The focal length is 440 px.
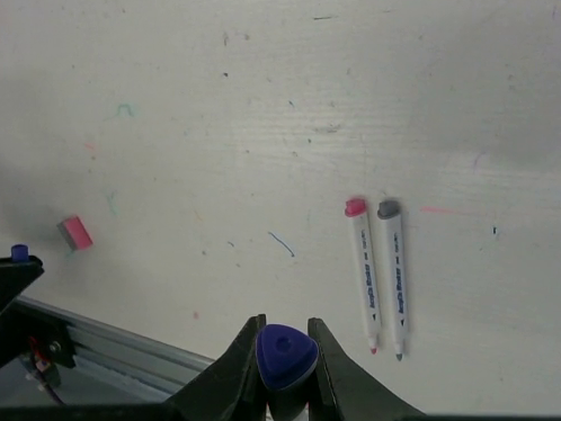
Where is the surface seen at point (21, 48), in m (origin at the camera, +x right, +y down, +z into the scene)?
(-0.205, -0.128, 0.358)

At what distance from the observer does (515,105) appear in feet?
0.664

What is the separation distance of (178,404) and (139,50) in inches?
10.88

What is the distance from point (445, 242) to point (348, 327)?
0.099 m

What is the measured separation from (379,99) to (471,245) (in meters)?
0.094

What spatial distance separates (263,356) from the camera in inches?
4.01

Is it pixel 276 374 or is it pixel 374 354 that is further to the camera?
pixel 374 354

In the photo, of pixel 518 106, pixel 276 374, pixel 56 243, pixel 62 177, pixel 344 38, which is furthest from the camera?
pixel 56 243

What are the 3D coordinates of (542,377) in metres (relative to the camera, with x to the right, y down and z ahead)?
(0.154, 0.098, 0.249)

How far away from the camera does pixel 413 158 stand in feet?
0.775

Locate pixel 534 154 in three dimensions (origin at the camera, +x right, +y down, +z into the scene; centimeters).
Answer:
(12.0, -2.6, 20.6)

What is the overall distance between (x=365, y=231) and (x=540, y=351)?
0.396 ft

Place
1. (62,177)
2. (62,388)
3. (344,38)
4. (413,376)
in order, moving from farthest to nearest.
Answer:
(62,388), (62,177), (413,376), (344,38)

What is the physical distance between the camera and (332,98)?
246mm

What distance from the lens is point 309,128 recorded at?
26.0 cm

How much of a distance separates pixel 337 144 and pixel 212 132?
0.292 ft

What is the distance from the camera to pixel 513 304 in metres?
0.240

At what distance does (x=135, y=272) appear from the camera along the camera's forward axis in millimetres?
408

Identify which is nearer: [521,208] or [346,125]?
[521,208]

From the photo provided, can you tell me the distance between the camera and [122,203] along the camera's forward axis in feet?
1.231

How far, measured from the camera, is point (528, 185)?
8.37 inches

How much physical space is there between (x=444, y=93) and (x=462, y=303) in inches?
4.79

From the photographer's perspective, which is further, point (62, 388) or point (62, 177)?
point (62, 388)
